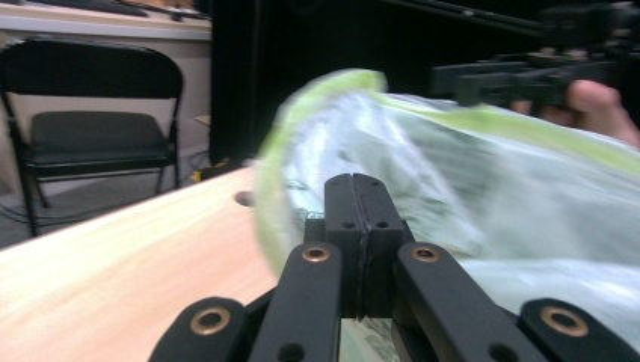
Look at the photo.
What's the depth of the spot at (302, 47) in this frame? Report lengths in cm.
153.9cm, roughly.
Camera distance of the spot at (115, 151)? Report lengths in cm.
About 106.9cm from the camera.
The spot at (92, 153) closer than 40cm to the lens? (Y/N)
N.
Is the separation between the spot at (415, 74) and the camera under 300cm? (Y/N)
Y.
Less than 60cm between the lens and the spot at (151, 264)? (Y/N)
Y.
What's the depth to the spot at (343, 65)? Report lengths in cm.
Roughly 144.0cm.
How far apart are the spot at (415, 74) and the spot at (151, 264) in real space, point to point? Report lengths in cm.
About 115.6cm.
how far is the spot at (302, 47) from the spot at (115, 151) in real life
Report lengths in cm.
~92.2cm
